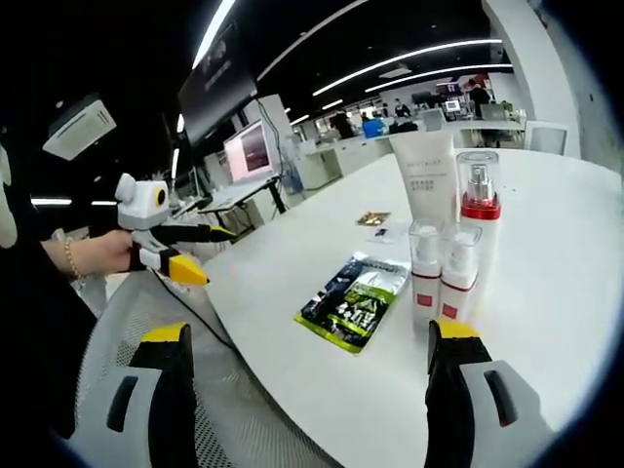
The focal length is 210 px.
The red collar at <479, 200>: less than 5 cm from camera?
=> No.
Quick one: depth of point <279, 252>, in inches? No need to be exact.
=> 19 in.
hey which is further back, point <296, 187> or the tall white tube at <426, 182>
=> Point <296, 187>.
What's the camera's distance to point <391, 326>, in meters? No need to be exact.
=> 0.21 m.
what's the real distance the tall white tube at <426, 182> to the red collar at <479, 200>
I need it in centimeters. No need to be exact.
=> 5 cm.
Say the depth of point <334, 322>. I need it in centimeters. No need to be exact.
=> 24 cm.
